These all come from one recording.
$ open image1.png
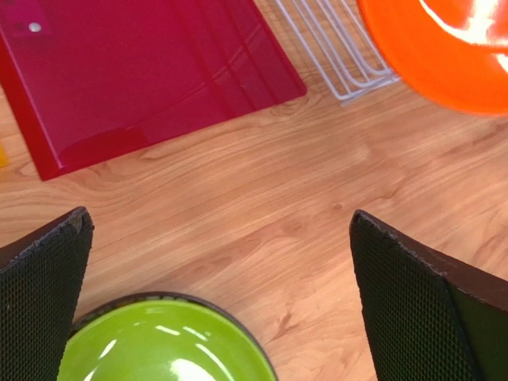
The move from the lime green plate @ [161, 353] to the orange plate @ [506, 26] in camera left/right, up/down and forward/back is 6 in right, 7 in up and 4 in back.
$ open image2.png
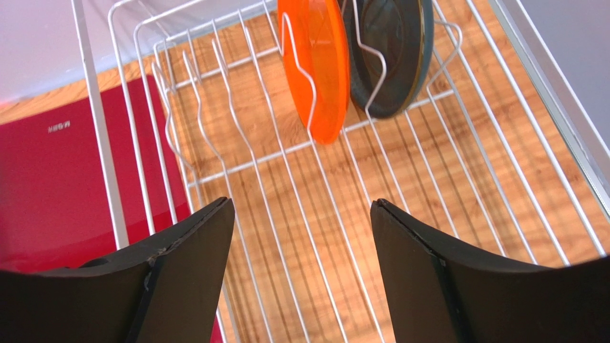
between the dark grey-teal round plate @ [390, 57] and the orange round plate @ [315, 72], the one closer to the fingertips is the orange round plate.
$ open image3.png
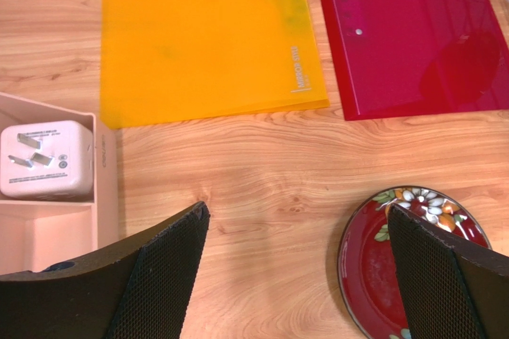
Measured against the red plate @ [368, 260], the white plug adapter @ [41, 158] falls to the left in the image.
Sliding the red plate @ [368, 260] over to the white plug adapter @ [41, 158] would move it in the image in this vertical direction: up.
